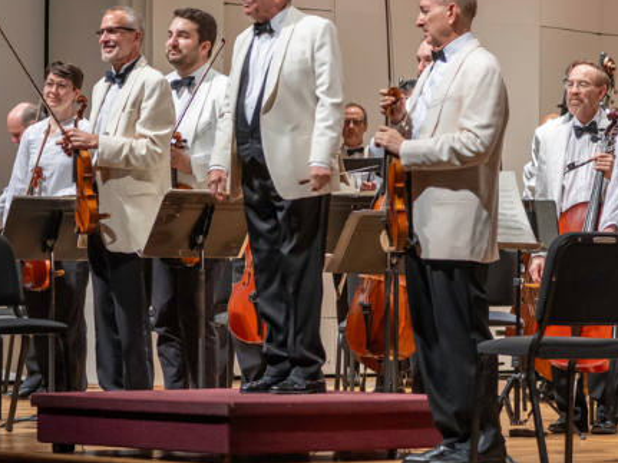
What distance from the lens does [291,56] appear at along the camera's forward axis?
9726mm

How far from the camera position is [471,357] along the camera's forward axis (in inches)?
360

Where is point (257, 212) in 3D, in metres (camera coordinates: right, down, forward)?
(-0.17, -0.06, 9.81)

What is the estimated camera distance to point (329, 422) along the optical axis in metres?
9.47

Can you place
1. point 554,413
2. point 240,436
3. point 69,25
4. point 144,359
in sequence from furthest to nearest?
point 69,25 > point 554,413 > point 144,359 > point 240,436

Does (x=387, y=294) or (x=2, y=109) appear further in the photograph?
(x=2, y=109)

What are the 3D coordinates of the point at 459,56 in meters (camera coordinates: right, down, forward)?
(0.48, -0.56, 9.48)

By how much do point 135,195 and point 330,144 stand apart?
9.17ft

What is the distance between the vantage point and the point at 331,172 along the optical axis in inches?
369

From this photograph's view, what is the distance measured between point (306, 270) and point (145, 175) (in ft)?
8.87

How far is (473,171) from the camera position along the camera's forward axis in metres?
9.24

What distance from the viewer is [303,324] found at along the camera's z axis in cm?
967

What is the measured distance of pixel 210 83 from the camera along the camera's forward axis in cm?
1348

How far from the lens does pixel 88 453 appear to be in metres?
10.2

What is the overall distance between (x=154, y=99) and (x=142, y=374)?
1161 mm

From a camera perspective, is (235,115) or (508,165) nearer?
(235,115)

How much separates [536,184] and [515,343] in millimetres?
6023

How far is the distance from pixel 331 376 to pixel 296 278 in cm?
877

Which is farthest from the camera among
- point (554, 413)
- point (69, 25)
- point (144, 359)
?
point (69, 25)

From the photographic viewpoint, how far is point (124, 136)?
40.2 ft

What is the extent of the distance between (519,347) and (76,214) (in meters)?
3.41

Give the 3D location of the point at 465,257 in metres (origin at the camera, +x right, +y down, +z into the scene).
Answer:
(0.47, 0.08, 9.06)
